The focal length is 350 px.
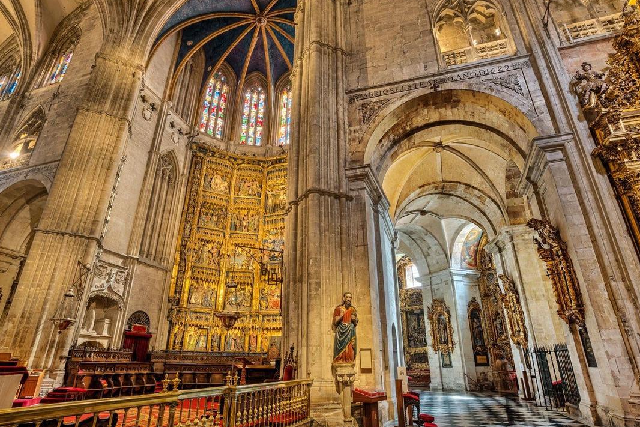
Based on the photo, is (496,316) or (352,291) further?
(496,316)

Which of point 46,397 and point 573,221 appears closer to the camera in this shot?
point 46,397

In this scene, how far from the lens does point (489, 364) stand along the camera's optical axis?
18.9 metres

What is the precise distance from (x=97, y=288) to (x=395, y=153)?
11285 millimetres

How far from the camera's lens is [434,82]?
31.8ft

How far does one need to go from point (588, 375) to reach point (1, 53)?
97.1 feet

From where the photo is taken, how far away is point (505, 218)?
13.9 metres

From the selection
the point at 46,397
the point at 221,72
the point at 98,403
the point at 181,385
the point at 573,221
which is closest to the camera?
the point at 98,403

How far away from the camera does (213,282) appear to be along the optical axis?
52.5 ft

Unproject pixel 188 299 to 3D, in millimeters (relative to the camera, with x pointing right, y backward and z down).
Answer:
(-5637, -15268, 3694)

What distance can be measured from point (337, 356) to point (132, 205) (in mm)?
11722

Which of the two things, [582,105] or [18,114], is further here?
[18,114]

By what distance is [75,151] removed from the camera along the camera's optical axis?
12640 millimetres

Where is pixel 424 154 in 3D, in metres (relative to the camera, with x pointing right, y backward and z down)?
(4.23, -14.21, -2.43)

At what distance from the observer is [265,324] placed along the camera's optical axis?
15.6 metres

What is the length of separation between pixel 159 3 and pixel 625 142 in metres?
18.1

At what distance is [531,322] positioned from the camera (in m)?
12.4

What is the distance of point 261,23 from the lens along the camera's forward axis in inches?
747

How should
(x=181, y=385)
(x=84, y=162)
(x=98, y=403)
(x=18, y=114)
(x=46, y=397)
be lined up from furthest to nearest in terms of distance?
(x=18, y=114) > (x=84, y=162) > (x=181, y=385) > (x=46, y=397) > (x=98, y=403)

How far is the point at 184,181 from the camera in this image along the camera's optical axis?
56.2 feet

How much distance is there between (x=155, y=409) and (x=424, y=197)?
13566 millimetres

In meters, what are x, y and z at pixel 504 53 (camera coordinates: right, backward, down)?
(5.11, -9.59, -4.45)

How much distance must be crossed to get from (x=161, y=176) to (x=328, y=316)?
39.1 ft
